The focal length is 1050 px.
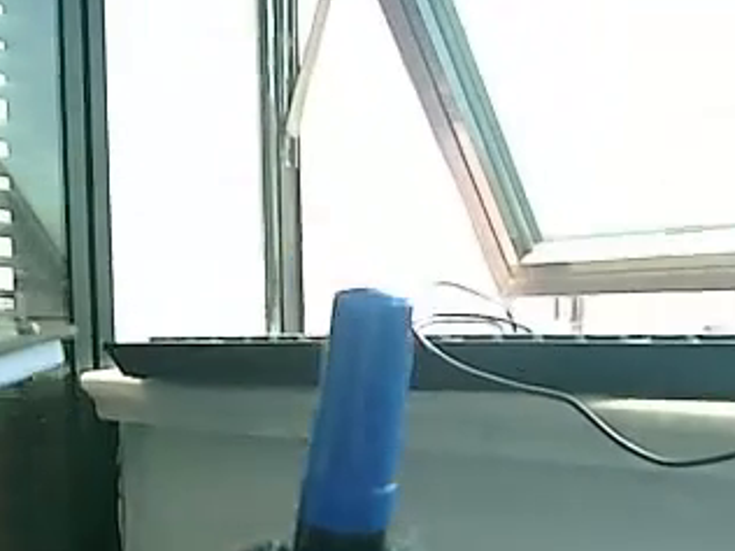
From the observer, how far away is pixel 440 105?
3.155 feet

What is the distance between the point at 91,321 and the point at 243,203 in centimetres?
16.6

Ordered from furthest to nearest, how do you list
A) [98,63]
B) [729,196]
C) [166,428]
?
[729,196], [98,63], [166,428]

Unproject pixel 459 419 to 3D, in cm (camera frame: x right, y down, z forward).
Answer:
(4.2, 6.6, 47.6)

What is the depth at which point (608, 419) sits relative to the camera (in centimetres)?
41.2

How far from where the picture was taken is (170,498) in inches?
26.62

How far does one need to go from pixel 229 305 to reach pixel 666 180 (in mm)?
380

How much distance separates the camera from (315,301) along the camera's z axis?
88.0 cm

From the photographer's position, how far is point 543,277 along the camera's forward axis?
987 mm

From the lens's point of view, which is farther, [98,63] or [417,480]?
[98,63]

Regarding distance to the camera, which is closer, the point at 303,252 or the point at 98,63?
the point at 98,63

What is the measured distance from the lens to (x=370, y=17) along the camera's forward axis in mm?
948

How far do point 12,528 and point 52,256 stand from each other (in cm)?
19.0

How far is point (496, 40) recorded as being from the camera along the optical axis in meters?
0.957

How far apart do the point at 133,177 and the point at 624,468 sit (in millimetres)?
482

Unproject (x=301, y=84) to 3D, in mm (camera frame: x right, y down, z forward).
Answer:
(-54, -156, 884)

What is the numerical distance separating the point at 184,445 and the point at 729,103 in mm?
499

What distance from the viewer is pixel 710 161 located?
2.812 ft

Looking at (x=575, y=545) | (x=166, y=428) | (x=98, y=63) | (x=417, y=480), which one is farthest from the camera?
(x=98, y=63)

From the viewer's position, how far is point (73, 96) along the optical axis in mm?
747

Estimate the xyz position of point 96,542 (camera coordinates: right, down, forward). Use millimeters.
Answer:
(-189, 186, 722)

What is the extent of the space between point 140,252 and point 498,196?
0.361 metres

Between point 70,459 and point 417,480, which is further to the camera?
point 70,459
